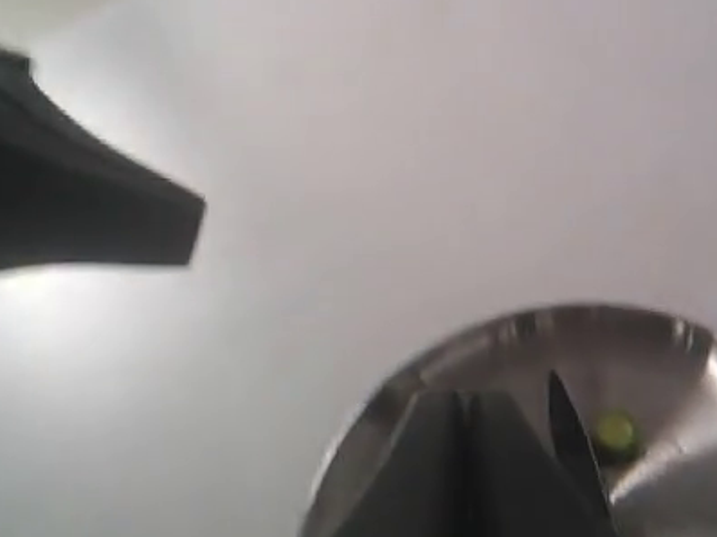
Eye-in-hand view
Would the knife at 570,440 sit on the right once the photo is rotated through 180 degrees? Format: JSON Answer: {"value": "no"}
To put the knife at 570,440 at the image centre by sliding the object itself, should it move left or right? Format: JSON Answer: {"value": "left"}
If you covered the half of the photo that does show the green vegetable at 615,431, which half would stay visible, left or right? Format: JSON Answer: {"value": "left"}
